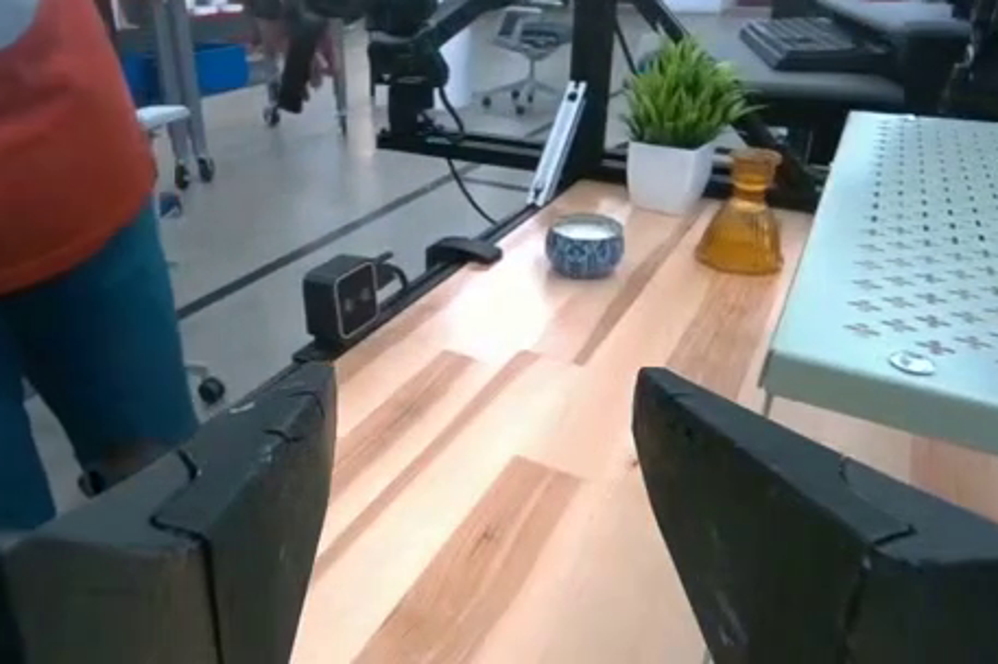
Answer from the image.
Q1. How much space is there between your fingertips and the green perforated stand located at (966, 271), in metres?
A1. 0.189 metres away.

